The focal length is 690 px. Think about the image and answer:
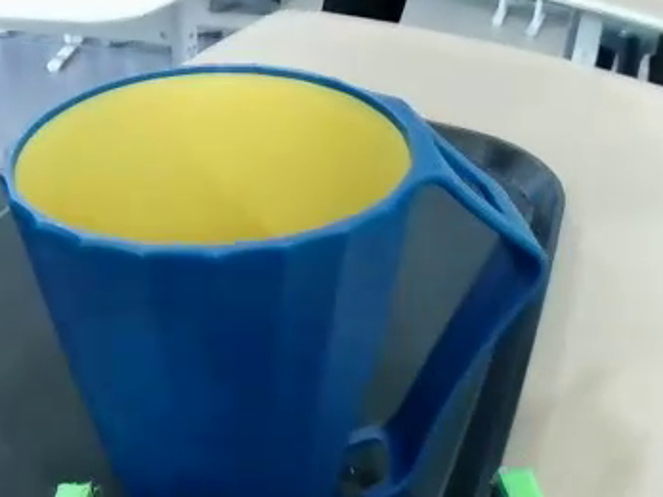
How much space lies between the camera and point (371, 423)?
8.82 inches

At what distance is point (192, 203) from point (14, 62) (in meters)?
3.075

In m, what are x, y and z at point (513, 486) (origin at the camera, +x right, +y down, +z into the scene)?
(0.034, 0.044, 0.121)

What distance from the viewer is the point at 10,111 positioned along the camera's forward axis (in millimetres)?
2363

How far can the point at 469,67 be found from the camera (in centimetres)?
52.1

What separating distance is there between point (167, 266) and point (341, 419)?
6.0 cm

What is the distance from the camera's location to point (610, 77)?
54.0 cm

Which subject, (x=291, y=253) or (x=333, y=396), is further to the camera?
(x=333, y=396)

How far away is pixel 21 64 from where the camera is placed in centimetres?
277.0

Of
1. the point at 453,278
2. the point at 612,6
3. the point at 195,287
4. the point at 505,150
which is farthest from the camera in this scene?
the point at 612,6

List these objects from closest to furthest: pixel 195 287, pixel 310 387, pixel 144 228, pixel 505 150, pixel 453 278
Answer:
pixel 195 287, pixel 310 387, pixel 144 228, pixel 453 278, pixel 505 150

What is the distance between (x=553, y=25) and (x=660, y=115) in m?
3.430

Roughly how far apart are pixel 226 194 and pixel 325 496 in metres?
0.077

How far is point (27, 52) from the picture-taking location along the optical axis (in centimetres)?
287.9

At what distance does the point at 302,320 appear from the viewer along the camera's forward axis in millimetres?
116

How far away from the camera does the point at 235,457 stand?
13.3 cm

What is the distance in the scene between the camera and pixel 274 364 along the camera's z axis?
0.119 m

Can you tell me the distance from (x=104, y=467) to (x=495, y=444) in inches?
4.89

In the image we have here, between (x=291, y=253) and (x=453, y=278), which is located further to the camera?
(x=453, y=278)

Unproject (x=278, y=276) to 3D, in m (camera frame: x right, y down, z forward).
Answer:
(-0.008, 0.004, 0.108)

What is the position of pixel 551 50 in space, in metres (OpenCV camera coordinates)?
(1.095, -0.993, 3.248)

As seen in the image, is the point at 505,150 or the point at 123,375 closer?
the point at 123,375
